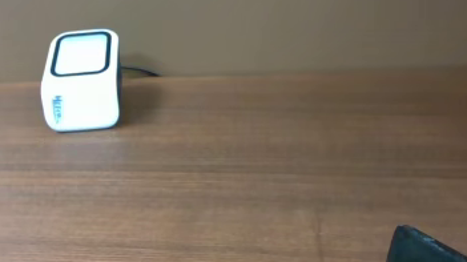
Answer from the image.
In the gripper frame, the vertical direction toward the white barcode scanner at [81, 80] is down.
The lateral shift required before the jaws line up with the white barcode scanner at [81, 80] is 11.7cm left.
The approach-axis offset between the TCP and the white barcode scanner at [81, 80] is 39.0cm.
